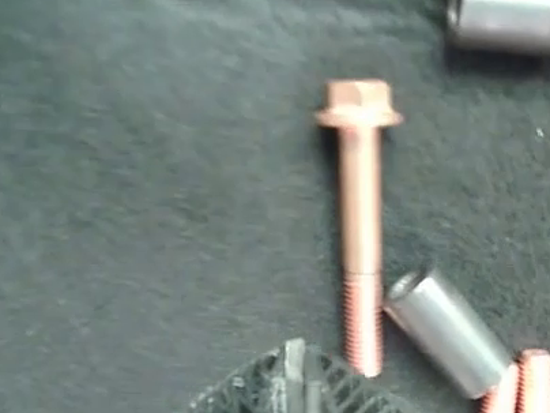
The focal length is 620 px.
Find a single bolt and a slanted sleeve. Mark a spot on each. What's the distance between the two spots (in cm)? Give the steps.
Single bolt: at (358, 220), depth ≈ 14.8 cm
Slanted sleeve: at (448, 331), depth ≈ 15.0 cm
Gap in the image plane ≈ 3.5 cm
Depth gap = 15.0 − 14.8 = 0.2 cm
Total distance = √(gap in the image plane² + depth gap²) = √(3.5² + 0.2²) = 3.5 cm
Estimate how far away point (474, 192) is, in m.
0.157
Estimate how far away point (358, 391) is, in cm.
11.5
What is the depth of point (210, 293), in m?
0.158
